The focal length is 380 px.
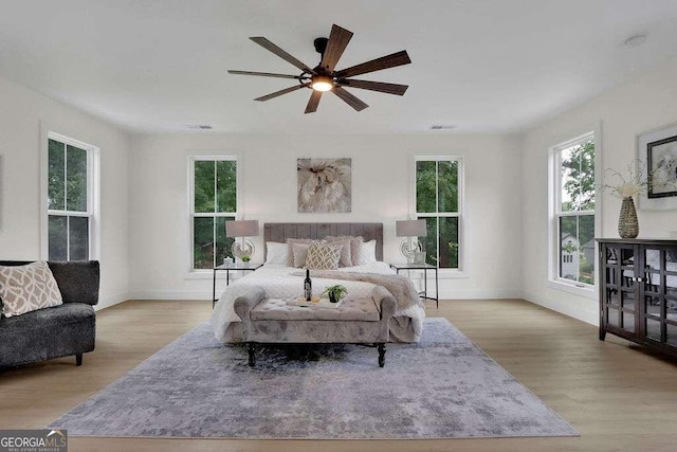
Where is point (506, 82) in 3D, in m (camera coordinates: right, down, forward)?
(1.79, -1.53, 4.06)

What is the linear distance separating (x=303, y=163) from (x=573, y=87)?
3.81 meters

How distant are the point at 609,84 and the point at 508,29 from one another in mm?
1989

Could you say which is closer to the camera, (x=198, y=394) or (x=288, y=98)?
(x=198, y=394)

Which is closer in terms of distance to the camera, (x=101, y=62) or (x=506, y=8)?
(x=506, y=8)

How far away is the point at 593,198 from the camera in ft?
15.7

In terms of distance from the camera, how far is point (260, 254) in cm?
622

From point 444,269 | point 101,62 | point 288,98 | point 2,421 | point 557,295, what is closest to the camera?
point 2,421

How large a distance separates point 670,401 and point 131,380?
12.7 ft

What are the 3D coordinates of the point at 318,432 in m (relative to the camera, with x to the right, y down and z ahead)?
(-0.11, 1.19, 2.20)

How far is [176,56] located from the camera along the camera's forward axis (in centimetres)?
344

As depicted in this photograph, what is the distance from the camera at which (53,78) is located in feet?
13.0

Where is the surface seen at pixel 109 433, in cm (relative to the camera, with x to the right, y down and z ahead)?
(-132, 119, 219)

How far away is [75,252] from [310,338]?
396cm

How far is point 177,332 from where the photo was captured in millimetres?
4297

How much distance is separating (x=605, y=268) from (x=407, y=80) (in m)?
2.84

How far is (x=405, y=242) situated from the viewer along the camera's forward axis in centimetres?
625

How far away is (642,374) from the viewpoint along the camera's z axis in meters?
3.06

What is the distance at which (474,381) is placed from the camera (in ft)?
9.59

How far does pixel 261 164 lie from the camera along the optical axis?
6273 mm

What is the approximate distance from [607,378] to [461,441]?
1.66m

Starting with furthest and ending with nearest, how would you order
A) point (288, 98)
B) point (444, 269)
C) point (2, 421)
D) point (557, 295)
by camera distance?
point (444, 269)
point (557, 295)
point (288, 98)
point (2, 421)

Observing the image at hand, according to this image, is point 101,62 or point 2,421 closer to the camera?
point 2,421
